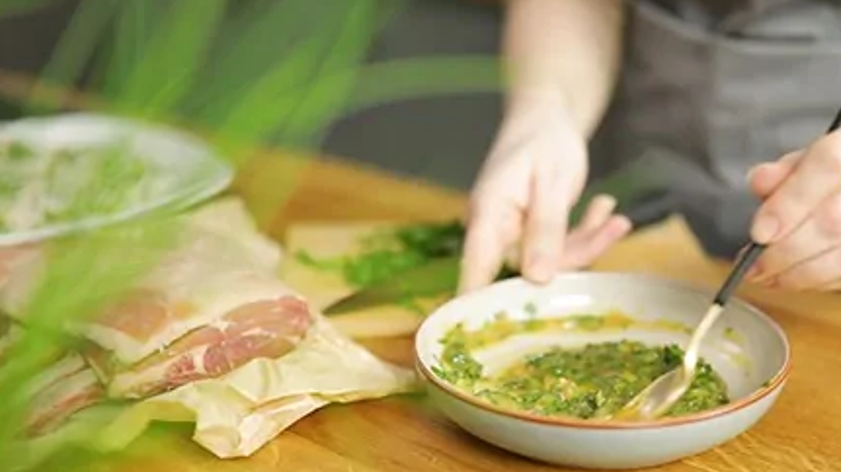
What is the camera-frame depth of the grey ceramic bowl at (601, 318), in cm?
96.0
